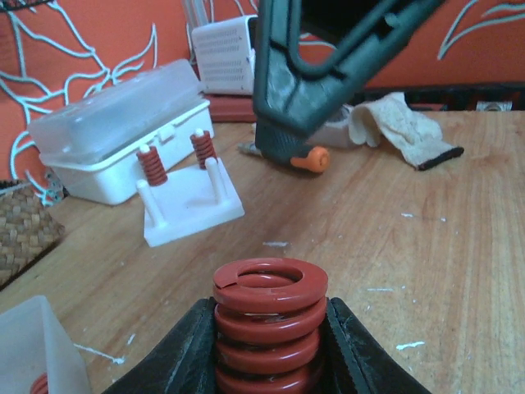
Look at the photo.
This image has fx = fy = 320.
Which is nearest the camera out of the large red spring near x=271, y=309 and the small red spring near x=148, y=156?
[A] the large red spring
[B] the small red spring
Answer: A
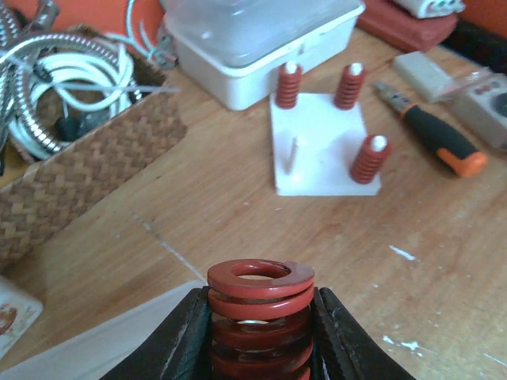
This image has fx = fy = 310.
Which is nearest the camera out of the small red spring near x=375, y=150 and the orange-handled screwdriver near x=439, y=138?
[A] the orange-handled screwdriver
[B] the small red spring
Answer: B
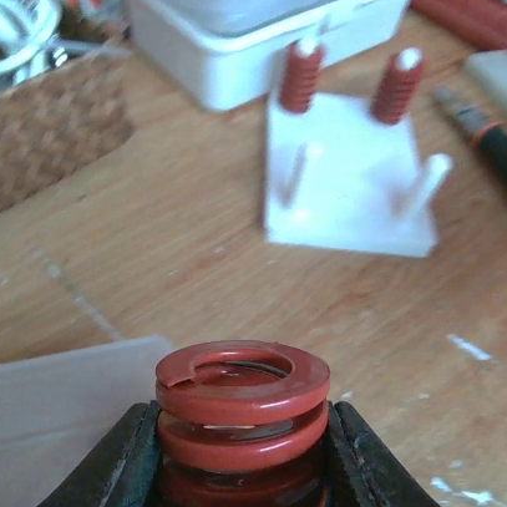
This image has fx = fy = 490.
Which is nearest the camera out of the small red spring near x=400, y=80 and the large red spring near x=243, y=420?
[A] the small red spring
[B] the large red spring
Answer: B
